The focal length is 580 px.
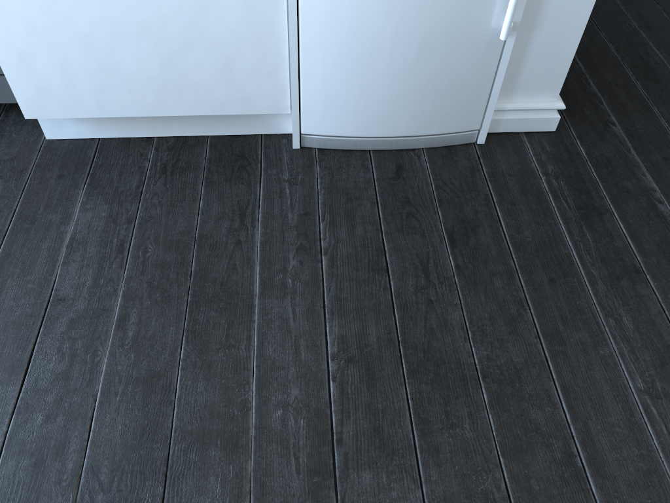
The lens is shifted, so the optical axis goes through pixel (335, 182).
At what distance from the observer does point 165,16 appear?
1.48 metres

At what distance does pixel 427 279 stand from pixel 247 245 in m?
0.49

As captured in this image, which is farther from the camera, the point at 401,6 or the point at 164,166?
the point at 164,166

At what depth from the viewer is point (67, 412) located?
1.26 metres

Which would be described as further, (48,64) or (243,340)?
(48,64)

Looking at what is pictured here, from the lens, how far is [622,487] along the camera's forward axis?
3.89 feet

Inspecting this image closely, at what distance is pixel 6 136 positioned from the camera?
6.07 feet

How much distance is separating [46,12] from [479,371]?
4.53ft

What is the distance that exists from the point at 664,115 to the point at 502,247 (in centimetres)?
91

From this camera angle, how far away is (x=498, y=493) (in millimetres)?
1170

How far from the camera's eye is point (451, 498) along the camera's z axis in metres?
1.16

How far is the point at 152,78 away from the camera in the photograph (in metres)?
1.62

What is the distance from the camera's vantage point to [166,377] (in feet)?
4.31

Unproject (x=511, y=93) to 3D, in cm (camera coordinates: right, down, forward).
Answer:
(56, -28, 183)

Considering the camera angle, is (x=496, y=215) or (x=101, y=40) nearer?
(x=101, y=40)

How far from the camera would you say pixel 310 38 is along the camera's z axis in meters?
1.55

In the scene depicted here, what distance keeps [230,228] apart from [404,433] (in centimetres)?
71

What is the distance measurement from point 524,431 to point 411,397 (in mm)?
250

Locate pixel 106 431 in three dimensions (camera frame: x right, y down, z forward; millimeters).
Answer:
(-487, 531, 1232)

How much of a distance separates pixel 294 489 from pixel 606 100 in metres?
1.66

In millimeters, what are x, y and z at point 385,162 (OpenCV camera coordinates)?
(160, -65, 1818)

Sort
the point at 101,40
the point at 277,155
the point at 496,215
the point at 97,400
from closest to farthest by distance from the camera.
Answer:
the point at 97,400, the point at 101,40, the point at 496,215, the point at 277,155

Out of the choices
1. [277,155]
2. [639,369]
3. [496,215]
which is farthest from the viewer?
[277,155]
